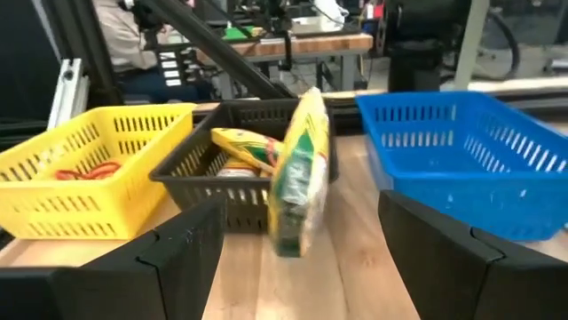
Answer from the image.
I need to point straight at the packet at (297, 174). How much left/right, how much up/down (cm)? left 0.5 centimetres, up 0.8 centimetres
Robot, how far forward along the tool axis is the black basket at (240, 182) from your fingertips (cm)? 5.4 centimetres
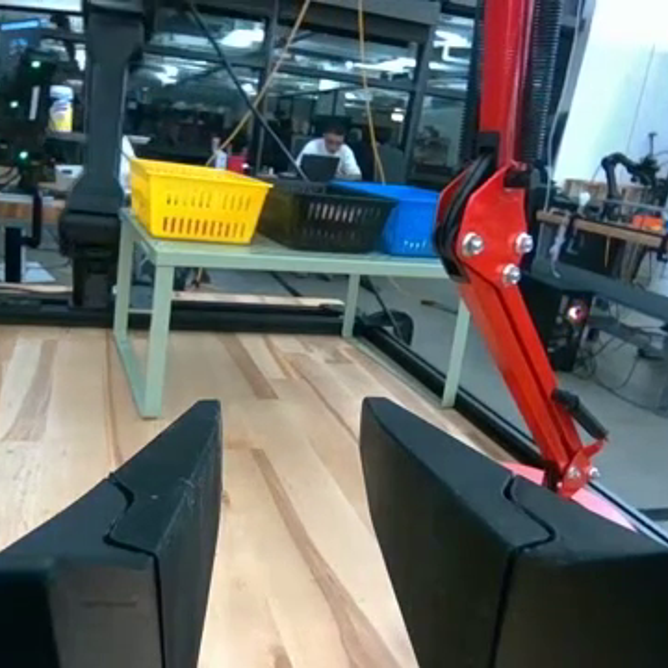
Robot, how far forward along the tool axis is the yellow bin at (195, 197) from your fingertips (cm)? 42.8 centimetres
